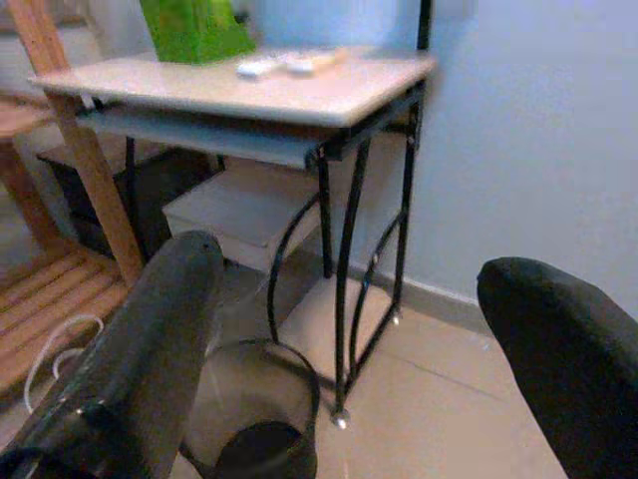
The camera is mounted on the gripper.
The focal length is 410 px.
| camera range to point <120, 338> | 6 cm |
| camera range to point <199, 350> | 8 cm |
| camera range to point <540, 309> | 8 cm |
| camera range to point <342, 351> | 79 cm |
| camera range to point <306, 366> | 76 cm |
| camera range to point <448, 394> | 91 cm |
